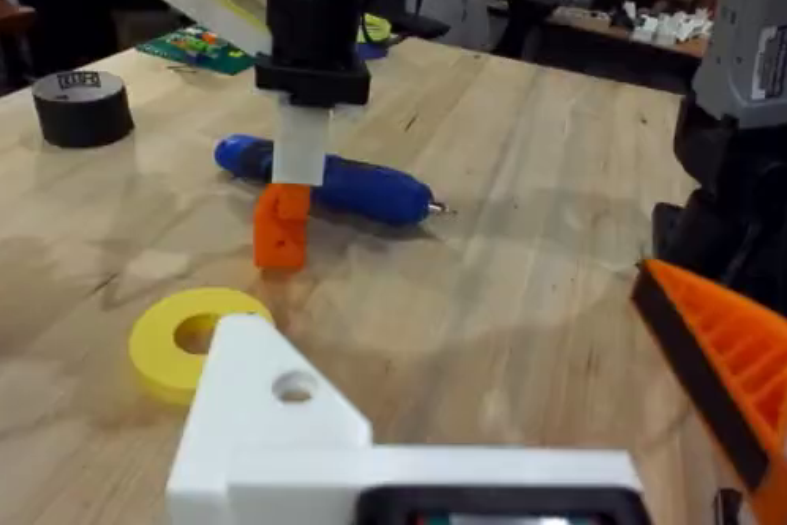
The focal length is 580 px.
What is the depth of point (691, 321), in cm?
17.0
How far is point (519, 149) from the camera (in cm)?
66.1
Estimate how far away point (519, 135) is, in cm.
69.0
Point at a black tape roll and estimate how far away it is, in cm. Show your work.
Location: (82, 111)
Edge pixels: (40, 118), (124, 99)
Size in the image = sqrt((124 - 40)**2 + (118 - 99)**2) = 86 px
Physical size ~ 7.9 cm
Depth = focal length * physical size / size in the image = 580 * 7.9 / 86 = 53.3 cm
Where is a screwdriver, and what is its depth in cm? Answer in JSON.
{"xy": [375, 192], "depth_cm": 48.5}
